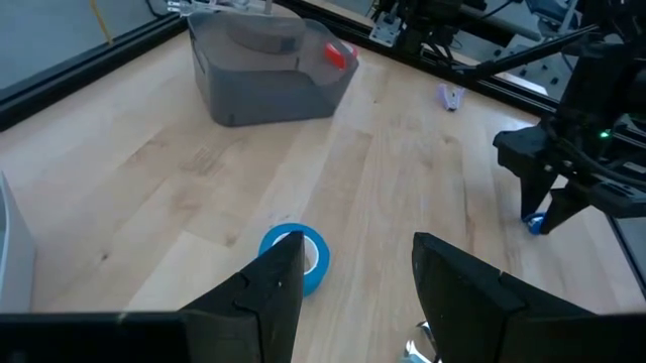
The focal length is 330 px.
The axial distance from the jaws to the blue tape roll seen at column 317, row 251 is 16 cm.
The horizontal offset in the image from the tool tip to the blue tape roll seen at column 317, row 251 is 2 cm to the left.
